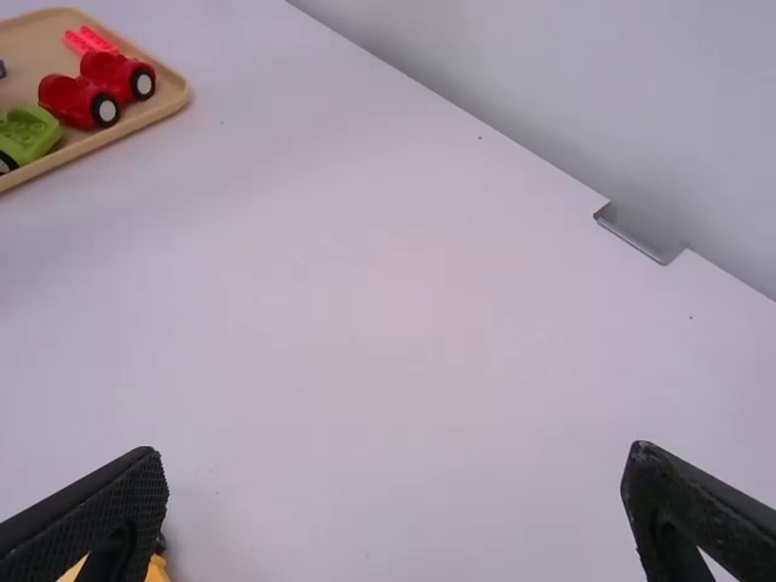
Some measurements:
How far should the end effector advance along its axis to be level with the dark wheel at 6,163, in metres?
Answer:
~0.30 m.
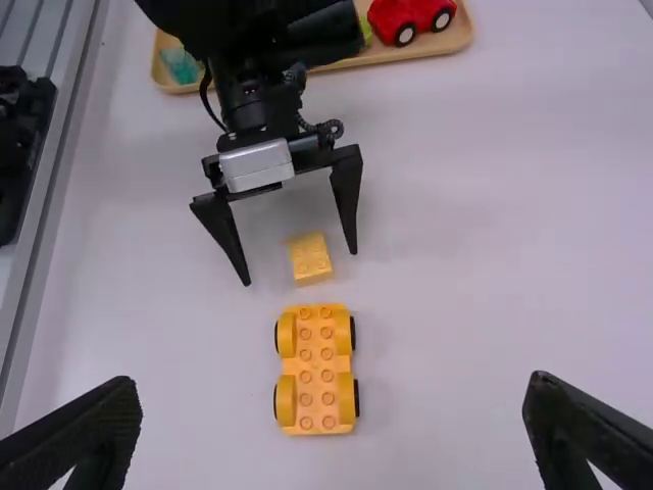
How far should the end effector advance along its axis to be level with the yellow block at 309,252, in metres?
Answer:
~0.24 m.
